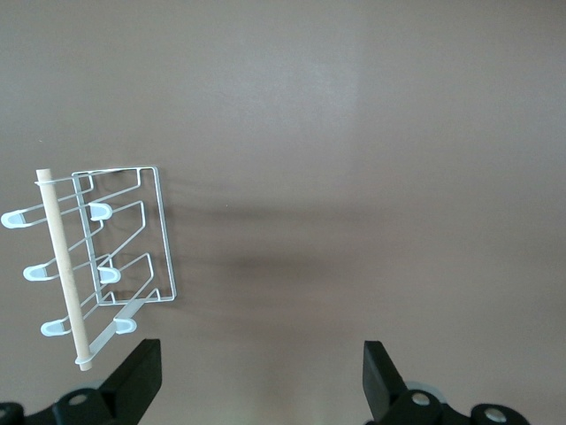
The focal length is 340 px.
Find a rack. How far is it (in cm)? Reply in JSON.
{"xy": [122, 258], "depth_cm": 56.7}
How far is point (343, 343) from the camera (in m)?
0.60
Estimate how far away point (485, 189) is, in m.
0.54
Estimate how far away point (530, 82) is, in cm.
50.5
